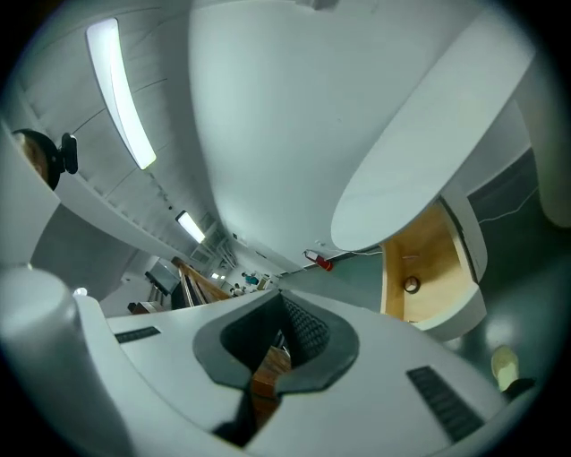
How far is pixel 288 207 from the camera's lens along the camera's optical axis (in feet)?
4.479

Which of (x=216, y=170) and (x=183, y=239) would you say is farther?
(x=183, y=239)

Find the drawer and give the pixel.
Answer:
[429, 259]

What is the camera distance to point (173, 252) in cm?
202.0

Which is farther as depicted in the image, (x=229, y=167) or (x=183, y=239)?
(x=183, y=239)

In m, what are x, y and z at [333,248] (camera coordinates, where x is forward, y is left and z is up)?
(1.603, -0.589, -0.249)

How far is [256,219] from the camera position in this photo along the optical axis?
1984 mm

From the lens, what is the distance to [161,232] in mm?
1745

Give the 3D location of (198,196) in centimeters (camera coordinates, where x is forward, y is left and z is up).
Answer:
(220.5, 160.5, 58.2)

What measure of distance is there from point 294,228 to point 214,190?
4.364ft

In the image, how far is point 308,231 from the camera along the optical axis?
5.122 feet

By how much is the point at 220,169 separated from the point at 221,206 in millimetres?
988

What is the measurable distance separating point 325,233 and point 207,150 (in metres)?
1.550

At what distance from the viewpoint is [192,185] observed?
75.07 inches

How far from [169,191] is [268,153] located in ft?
5.261

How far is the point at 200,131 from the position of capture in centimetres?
100.4

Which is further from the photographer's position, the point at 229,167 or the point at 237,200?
the point at 237,200

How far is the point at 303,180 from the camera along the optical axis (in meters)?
0.993
